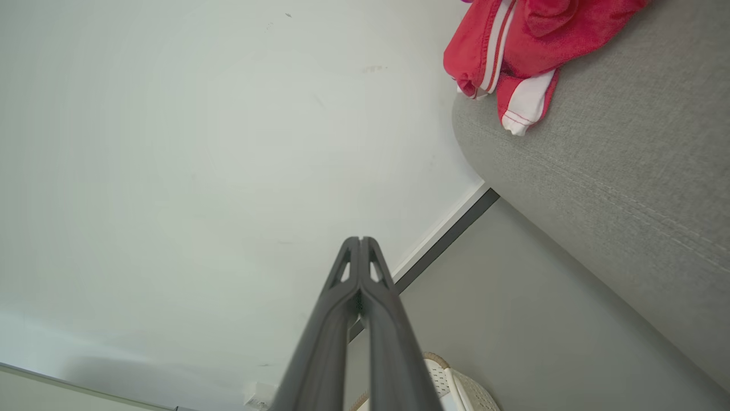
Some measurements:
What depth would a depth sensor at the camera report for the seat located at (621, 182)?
Approx. 18.2 centimeters

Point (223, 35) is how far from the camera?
Approx. 45.5 centimeters

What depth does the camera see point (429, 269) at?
Approx. 78.1 centimeters

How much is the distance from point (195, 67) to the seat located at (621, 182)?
Approx. 60.3 centimeters

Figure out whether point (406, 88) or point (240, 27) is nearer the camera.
Point (240, 27)

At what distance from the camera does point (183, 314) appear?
Approx. 77.2 centimeters

